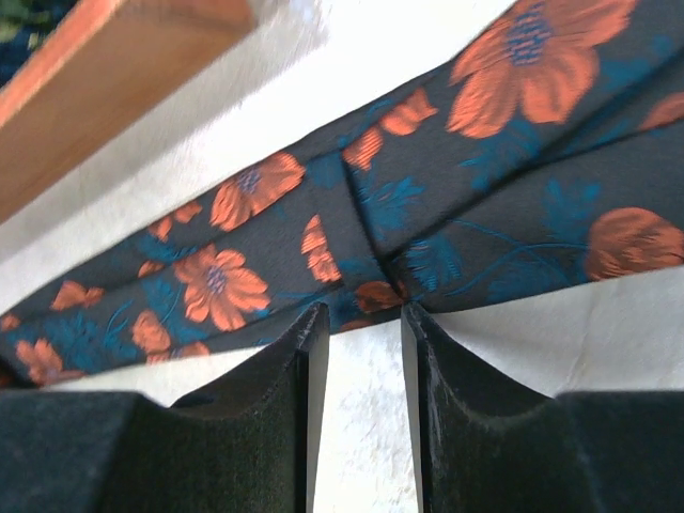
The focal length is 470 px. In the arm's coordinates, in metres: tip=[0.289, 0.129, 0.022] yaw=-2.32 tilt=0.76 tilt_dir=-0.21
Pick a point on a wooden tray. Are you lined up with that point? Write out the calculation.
Wooden tray: at (129, 47)
Spot straight below the gripper: (366, 310)
Offset right in the image ~ -0.052 m
Offset up in the image ~ 0.078 m
Image right, in the arm's axes = (cos(yaw), sin(yaw)) = (cos(-2.32), sin(-2.32)) = (-0.681, -0.732)
Image up, in the arm's axes = (-sin(yaw), cos(yaw)) = (0.732, -0.681)
Move = offset right * image right + offset up * image up = -0.052 * (-0.681, -0.732) + 0.078 * (0.732, -0.681) = (0.093, -0.015) m
Goal = tip + move = (0.289, 0.129) + (0.093, -0.015) = (0.382, 0.114) m
Length of the move = sqrt(0.093**2 + (-0.015)**2) = 0.094 m
Lined up (within 0.02 m)? 0.094 >= 0.02, so no
